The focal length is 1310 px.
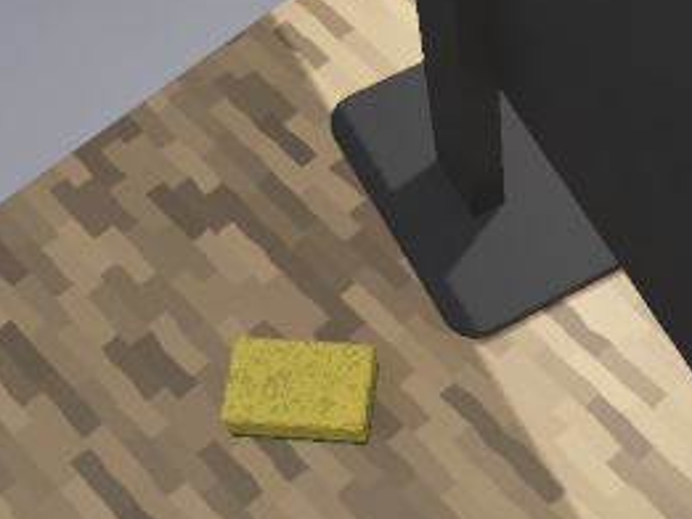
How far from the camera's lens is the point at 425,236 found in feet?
3.002

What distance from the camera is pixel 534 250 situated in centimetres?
89.9

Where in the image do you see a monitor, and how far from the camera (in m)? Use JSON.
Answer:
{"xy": [592, 17], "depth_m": 0.601}

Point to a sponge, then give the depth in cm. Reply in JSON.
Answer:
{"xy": [300, 390], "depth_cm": 85.1}

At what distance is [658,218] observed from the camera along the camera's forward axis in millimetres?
639

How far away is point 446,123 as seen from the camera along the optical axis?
2.819 ft

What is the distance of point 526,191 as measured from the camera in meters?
0.921

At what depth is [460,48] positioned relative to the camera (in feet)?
2.452

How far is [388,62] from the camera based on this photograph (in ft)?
3.281

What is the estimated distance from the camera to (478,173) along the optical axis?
0.870 m
